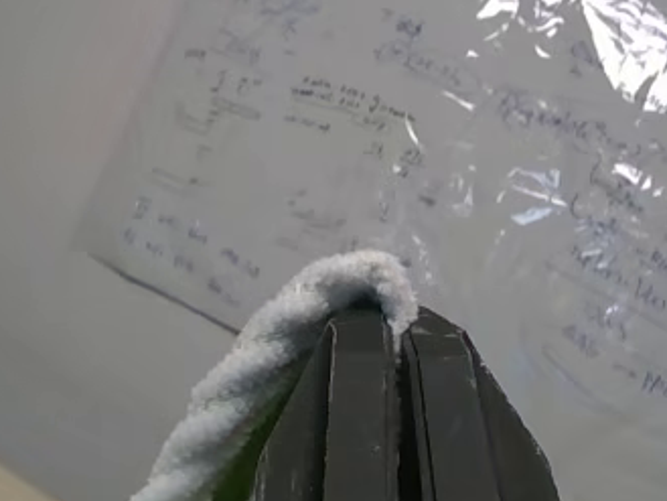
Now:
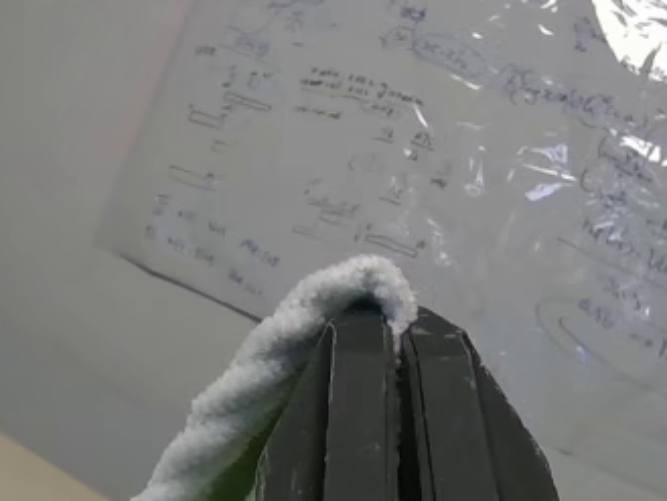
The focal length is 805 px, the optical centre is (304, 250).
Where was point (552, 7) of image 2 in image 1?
[549, 29]
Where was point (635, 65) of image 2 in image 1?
[630, 93]
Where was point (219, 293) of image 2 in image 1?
[197, 302]
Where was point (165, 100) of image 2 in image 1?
[151, 102]
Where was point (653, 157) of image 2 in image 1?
[645, 186]
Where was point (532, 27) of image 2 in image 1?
[528, 48]
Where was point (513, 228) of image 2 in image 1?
[501, 250]
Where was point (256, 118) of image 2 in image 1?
[244, 125]
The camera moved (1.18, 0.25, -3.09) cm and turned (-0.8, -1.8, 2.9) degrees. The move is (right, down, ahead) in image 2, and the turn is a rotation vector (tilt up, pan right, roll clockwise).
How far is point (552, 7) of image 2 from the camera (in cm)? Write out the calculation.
Same point in image 1: (549, 29)
Lens distortion: small
Corrected for the turn = (549, 29) rotated by (0.8, 1.8, -2.9) degrees = (566, 2)
Disparity in x = 566 - 552 = 14 px
Pixels from centre = 566 - 304 = 262 px
Depth = (focal length * move right - pixels from centre * move ahead) / disparity = (805 * 1.18 - 262 * (-3.09)) / 14 = (949.9 - (-809.58)) / 14 = 1759.48 / 14 = 125.7 cm
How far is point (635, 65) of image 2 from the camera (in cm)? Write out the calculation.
Same point in image 1: (630, 93)
Lens distortion: small
Corrected for the turn = (630, 93) rotated by (0.8, 1.8, -2.9) degrees = (652, 62)
Disparity in x = 652 - 635 = 17 px
Pixels from centre = 652 - 304 = 348 px
Depth = (focal length * move right - pixels from centre * move ahead) / disparity = (805 * 1.18 - 348 * (-3.09)) / 17 = (949.9 - (-1075.32)) / 17 = 2025.22 / 17 = 119.1 cm
